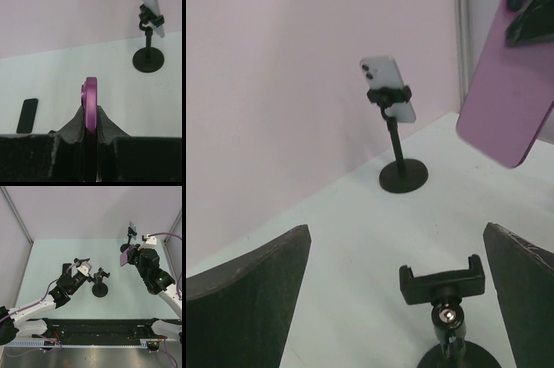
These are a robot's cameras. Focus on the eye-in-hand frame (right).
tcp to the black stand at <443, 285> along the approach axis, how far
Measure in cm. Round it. roughly 2cm
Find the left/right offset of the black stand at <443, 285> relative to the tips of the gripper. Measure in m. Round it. right 0.04m
